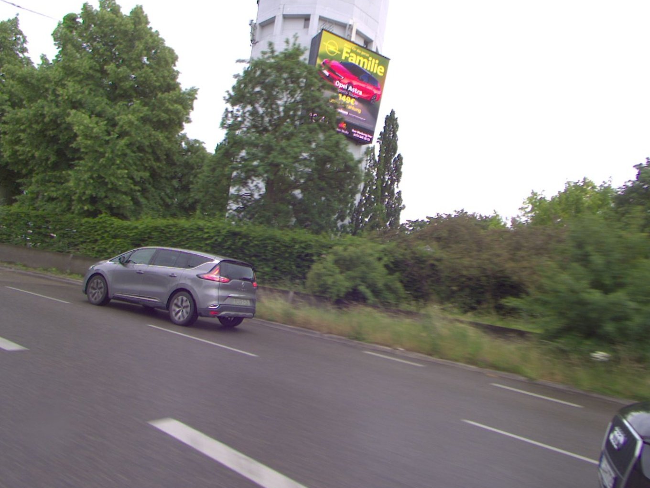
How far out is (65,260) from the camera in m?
19.2

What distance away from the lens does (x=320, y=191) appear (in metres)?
20.5

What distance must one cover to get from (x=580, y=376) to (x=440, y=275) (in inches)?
272

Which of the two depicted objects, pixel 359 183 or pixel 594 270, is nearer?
pixel 594 270

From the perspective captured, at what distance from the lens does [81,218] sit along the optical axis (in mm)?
20625

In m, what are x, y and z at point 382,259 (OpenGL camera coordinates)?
(2.14, -0.57, -17.66)

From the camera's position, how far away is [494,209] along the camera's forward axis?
1646 inches

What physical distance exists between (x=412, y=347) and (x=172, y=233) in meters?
11.2

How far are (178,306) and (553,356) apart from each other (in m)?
8.26

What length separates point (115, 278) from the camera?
37.0 ft

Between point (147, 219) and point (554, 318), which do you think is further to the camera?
point (147, 219)

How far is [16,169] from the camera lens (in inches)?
965

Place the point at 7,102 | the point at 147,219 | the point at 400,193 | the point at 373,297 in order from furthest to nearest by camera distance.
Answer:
the point at 400,193 > the point at 7,102 > the point at 147,219 > the point at 373,297

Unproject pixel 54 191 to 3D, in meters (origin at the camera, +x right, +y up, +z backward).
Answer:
(-11.95, 2.22, -20.88)

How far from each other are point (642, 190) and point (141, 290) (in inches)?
1025

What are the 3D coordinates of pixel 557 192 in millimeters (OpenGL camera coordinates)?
(19056, 4024, -38860)

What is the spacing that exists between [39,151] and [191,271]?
16.1 metres

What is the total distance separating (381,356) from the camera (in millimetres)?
10551

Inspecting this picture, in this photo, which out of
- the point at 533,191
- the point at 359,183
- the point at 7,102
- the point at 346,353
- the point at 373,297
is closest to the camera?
the point at 346,353

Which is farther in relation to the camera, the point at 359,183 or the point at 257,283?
the point at 359,183

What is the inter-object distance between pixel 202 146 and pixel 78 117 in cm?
751

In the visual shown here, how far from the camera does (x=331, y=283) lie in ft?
48.0

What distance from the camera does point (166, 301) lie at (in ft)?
34.2
